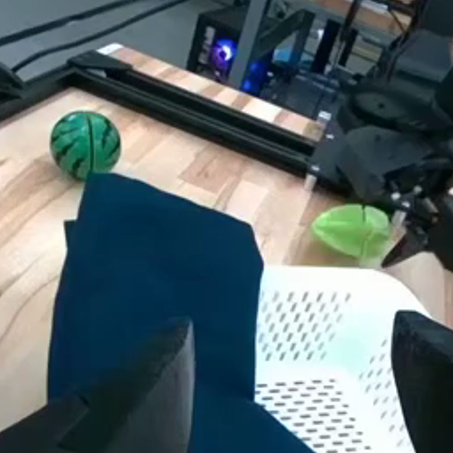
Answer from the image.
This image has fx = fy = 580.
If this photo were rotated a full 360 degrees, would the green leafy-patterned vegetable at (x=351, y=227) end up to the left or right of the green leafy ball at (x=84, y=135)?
right

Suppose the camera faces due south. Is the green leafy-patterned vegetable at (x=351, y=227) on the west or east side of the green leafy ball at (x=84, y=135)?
west

